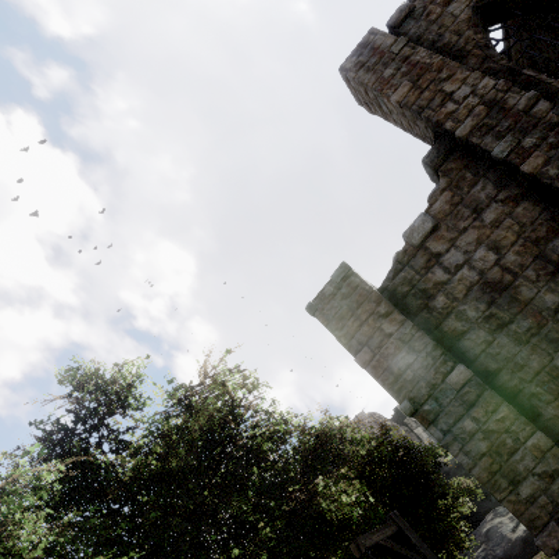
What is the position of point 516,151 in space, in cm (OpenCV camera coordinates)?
(452, -236, 823)

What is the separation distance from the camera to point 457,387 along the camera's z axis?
24.1 feet

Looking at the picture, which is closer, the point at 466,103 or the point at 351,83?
the point at 466,103

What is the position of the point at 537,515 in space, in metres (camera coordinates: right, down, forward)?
(4.04, 3.67, 6.07)

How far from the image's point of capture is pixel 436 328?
8246 mm

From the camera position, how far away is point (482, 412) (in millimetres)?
7030

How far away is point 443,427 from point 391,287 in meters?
3.06

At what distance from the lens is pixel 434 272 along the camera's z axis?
8.66 m

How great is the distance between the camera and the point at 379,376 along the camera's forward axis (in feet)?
27.1

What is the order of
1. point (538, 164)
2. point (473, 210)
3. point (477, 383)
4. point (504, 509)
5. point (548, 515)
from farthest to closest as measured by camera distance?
point (504, 509)
point (473, 210)
point (538, 164)
point (477, 383)
point (548, 515)

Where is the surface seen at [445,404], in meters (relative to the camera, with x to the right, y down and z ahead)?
(3.02, 2.24, 7.41)

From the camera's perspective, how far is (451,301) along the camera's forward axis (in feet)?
27.1

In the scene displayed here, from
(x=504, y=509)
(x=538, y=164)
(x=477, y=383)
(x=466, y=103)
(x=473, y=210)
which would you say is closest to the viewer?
(x=477, y=383)

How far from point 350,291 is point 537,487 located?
4987mm

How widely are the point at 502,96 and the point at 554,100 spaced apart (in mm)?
958

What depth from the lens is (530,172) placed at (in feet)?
25.9

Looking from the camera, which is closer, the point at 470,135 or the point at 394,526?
the point at 394,526

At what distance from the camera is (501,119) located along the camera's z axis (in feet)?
28.4

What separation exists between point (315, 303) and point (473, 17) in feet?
24.0

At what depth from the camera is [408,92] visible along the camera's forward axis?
1021 centimetres

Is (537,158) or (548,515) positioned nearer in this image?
(548,515)

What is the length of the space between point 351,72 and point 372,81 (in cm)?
75

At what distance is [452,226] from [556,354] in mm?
3183
